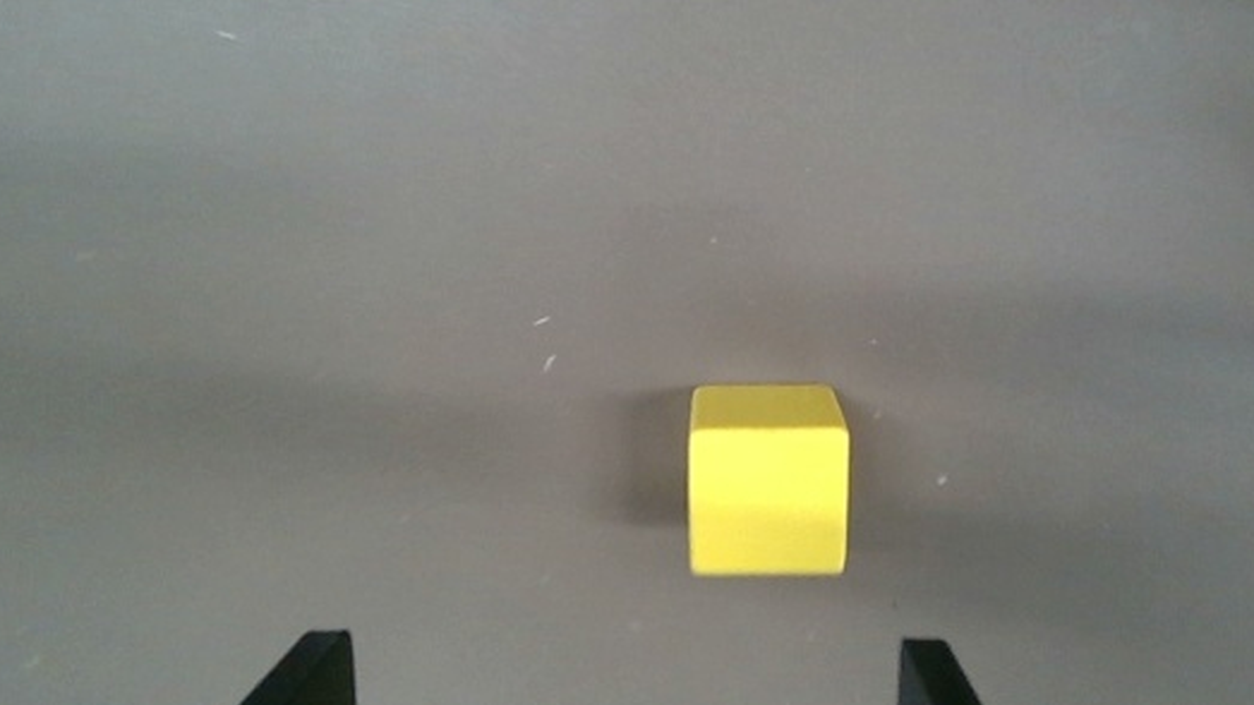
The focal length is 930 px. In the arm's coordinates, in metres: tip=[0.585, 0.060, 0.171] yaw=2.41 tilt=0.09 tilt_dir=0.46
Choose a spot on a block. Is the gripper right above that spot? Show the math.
Block: at (768, 480)
Spot straight below the gripper: (677, 392)
Gap right in the picture ≈ 0.030 m
Gap up in the picture ≈ -0.014 m
Picture right, in the arm's axes = (cos(yaw), sin(yaw)) = (cos(2.41), sin(2.41)) = (-0.744, 0.668)
Picture up, in the arm's axes = (-sin(yaw), cos(yaw)) = (-0.668, -0.744)
Move = gap right × picture right + gap up × picture up = 0.030 × (-0.744, 0.668) + (-0.014) × (-0.668, -0.744) = (-0.013, 0.030) m
New position = tip + move = (0.585, 0.060) + (-0.013, 0.030) = (0.572, 0.090) m
Distance to move = √((-0.013)² + 0.030²) = 0.033 m
Lined up (within 0.02 m)? 0.033 ≥ 0.02, so no
